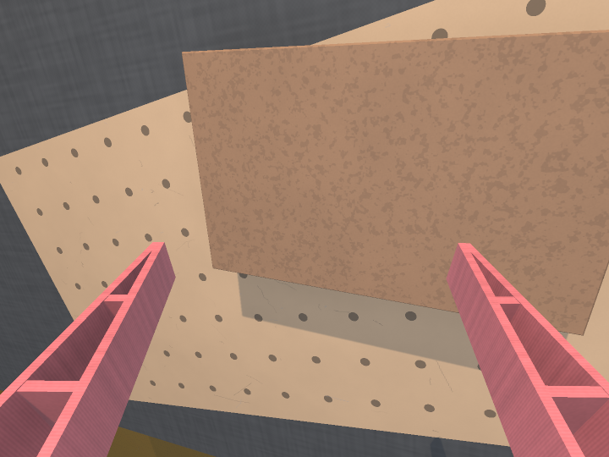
The actual distance between pixel (47, 24) and the box located at (410, 164) is close to 10.0 in.
Of pixel (281, 2) and pixel (480, 165), the lower depth value goes to pixel (480, 165).
In camera coordinates, the box located at (410, 164) has a depth of 6.4 in.
